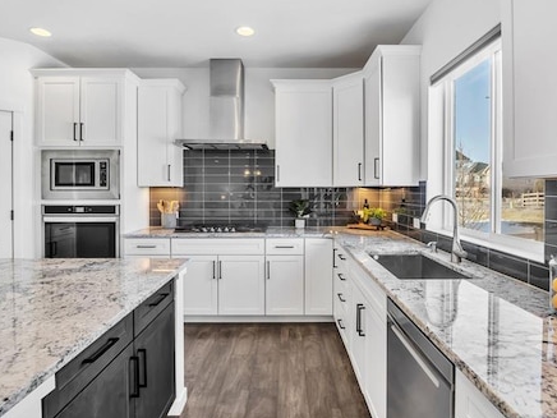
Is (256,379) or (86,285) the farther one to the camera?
(256,379)

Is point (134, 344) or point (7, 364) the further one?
point (134, 344)

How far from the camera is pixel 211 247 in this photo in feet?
11.2

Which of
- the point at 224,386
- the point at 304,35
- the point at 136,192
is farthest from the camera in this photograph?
the point at 136,192

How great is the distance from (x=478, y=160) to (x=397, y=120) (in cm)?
75

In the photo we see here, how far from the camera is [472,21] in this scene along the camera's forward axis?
6.14 feet

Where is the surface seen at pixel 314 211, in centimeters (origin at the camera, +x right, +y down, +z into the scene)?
(41, 2, 393)

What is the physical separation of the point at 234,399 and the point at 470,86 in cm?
249

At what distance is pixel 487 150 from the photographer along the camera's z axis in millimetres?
2042

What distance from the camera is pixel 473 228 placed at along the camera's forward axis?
2.22m

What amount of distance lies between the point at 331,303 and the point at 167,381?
1.83m

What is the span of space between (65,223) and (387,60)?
126 inches

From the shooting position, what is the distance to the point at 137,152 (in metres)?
3.59

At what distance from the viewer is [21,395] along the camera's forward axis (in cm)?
77

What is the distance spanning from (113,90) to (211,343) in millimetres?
2488

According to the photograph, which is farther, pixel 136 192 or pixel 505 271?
pixel 136 192

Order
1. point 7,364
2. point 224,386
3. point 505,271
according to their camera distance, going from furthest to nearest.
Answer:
point 224,386, point 505,271, point 7,364

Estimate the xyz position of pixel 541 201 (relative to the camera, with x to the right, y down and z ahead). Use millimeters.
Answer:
(1226, -39, 1606)

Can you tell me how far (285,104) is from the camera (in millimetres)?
3526

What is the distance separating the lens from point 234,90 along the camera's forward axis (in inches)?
143

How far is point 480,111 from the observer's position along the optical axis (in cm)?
209

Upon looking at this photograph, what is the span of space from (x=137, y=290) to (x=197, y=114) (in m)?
2.81

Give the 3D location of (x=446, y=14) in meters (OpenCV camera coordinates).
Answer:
(1.08, -1.24, 2.17)
